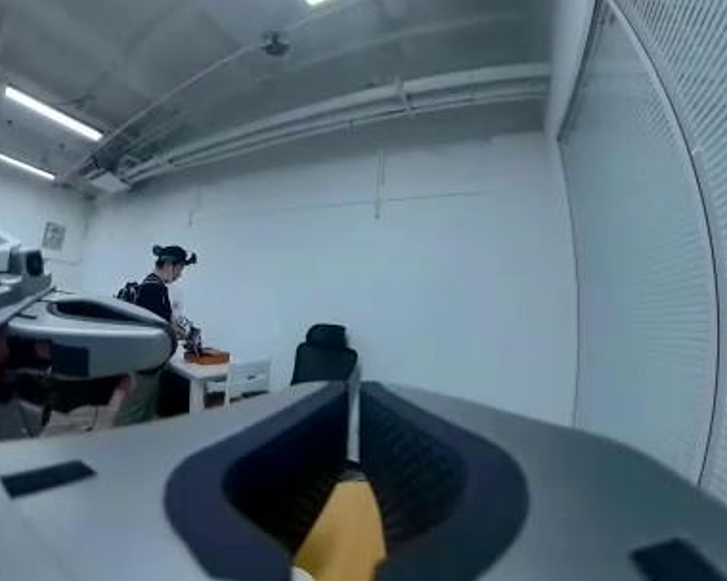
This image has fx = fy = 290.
range to pixel <201, 172> - 3.32 m
further back: pixel <201, 379> or pixel <280, 333> - Pixel <280, 333>
lens-to-pixel <173, 153> distance - 2.67 m
farther-by pixel <347, 138> vs pixel <249, 369> - 0.57 m
pixel <511, 92> camera depth - 1.56 m
Euclidean distance pixel <201, 379> to pixel <280, 333> - 0.86 m
